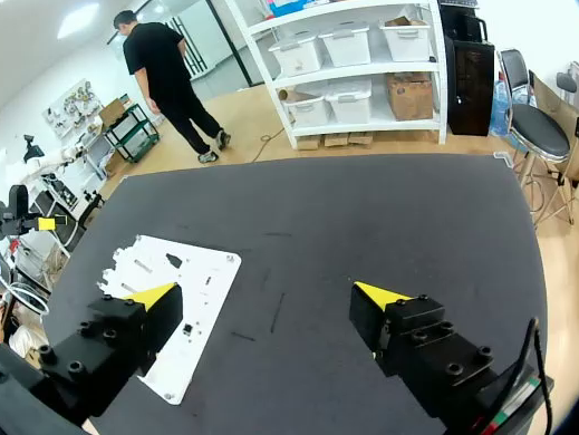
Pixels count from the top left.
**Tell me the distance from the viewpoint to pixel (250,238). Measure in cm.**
37.6 centimetres

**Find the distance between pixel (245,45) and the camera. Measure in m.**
2.522 metres

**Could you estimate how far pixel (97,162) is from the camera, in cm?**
271.3 centimetres

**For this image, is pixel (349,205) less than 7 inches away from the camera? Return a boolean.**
False

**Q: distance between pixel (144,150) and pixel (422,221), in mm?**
3269 millimetres

